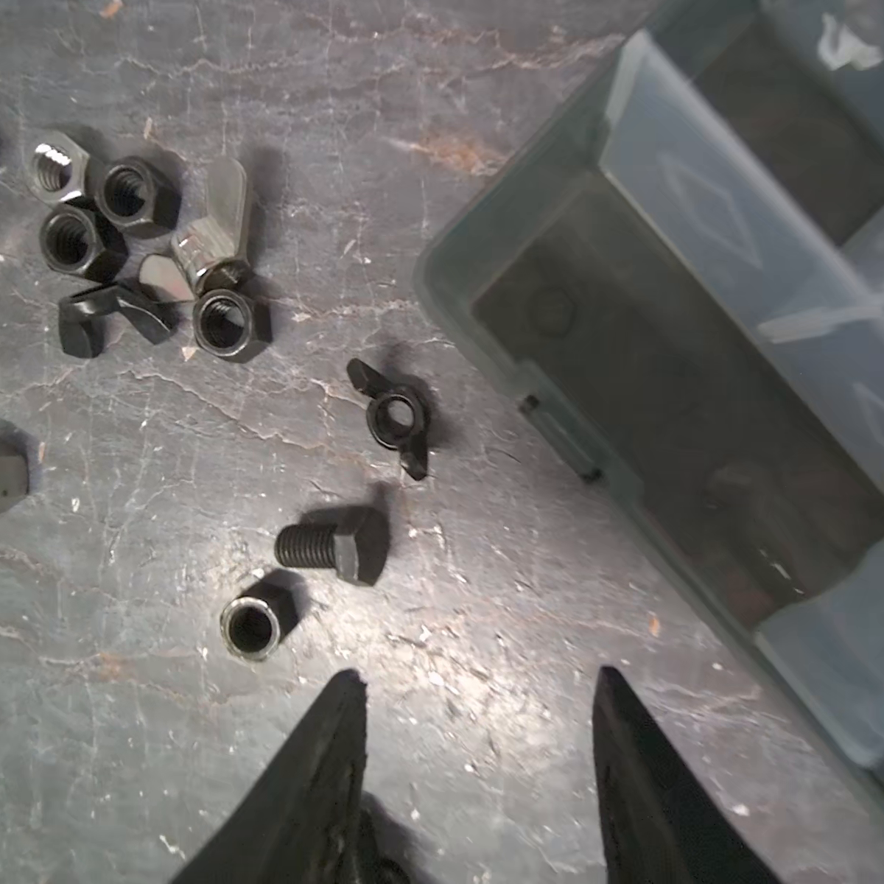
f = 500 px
Is a left pan the correct fix for the black nut at (255,626) being off-centre? -> yes
If a marble started at the black nut at (255,626) and rolled straight toward the right edge of the photo, would it cross the photo's centre line? -> yes
